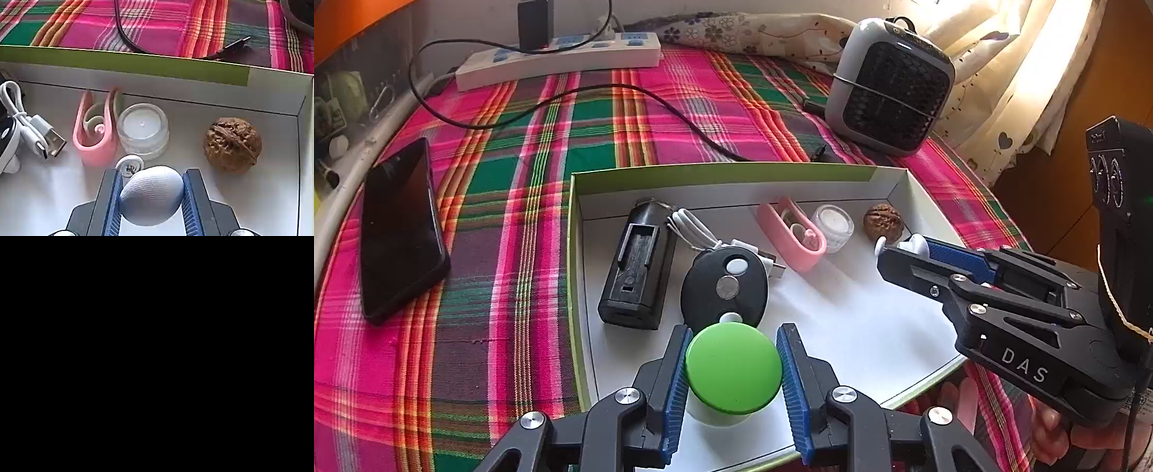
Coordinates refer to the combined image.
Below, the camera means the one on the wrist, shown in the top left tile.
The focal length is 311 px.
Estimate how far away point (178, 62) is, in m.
0.169
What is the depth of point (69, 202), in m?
0.156
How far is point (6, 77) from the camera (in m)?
0.195
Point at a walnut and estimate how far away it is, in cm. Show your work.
Location: (232, 148)
Opposite edges: (226, 171), (239, 118)
Size in pixels = sqrt((239 - 226)**2 + (171 - 118)**2) = 55 px
True size ~ 2.7 cm
Distance = focal length * true size / size in pixels = 311 * 2.7 / 55 = 15.3 cm
